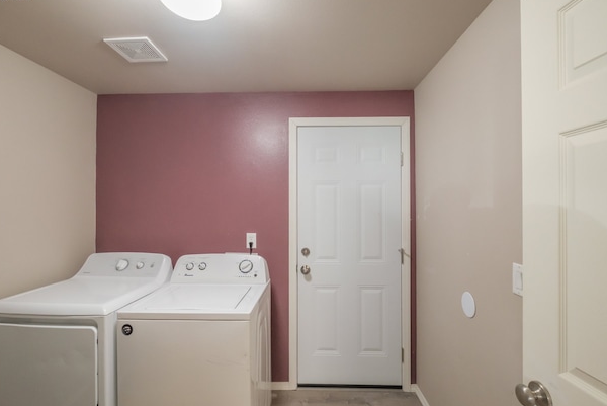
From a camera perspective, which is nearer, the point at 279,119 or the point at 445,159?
the point at 445,159

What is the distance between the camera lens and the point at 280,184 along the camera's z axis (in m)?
2.08

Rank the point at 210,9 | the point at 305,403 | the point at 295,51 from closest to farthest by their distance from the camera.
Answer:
the point at 210,9 < the point at 295,51 < the point at 305,403

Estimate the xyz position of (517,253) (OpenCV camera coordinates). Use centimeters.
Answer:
(82, 19, 100)

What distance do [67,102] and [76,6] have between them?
100 centimetres

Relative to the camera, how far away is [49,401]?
1.33m

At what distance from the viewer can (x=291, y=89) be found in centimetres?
204

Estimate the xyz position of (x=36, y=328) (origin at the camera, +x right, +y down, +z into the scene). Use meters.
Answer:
(-1.31, 0.62, 1.34)

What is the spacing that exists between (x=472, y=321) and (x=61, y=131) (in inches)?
110

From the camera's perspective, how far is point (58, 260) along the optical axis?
187 cm

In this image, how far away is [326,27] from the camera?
1.32 m

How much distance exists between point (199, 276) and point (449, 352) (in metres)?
1.66

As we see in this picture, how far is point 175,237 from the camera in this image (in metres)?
2.12

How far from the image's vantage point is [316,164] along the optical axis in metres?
2.07

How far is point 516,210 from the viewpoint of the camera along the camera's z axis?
3.29ft

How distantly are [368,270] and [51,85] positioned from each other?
8.36 feet

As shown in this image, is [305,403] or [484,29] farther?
[305,403]

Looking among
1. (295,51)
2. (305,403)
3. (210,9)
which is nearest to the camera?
(210,9)

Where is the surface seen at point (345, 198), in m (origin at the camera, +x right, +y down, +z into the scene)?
(0.33, -0.03, 2.06)

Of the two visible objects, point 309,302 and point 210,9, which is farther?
point 309,302

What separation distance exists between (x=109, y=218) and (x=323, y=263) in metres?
1.74

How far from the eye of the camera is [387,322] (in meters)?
2.04

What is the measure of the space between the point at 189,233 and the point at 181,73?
3.79 feet
